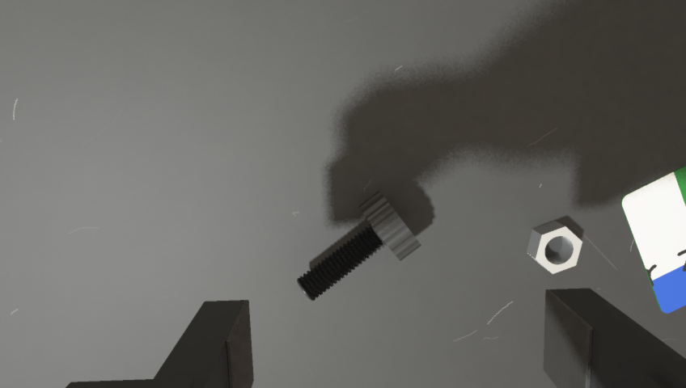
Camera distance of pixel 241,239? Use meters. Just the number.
0.20
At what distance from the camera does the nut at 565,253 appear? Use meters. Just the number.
0.21
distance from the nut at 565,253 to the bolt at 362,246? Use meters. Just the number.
0.08
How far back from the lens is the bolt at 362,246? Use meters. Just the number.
0.19
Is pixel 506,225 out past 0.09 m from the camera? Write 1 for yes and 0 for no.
1
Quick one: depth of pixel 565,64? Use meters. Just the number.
0.20
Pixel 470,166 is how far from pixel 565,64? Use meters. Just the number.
0.05
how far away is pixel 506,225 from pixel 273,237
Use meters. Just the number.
0.09
